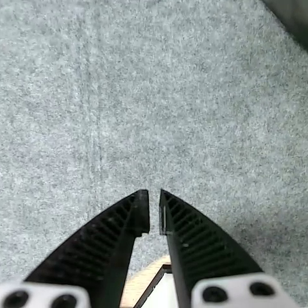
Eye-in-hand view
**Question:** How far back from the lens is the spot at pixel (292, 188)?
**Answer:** 248 mm

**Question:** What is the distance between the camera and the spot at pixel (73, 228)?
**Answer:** 275 mm

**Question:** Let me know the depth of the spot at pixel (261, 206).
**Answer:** 254 mm

